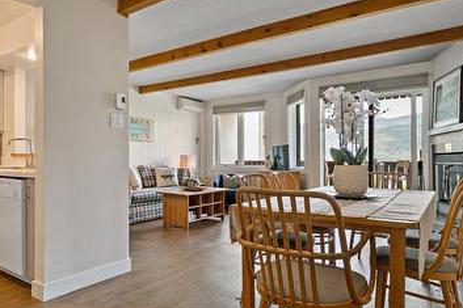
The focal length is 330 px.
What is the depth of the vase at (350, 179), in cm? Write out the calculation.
Edge pixels: (332, 181), (368, 181)
Real size ≈ 23.6 cm
Apparent size = 368 − 332 = 36 px
Depth = focal length × real size ÷ apparent size = 330 × 23.6 ÷ 36 = 216.3 cm
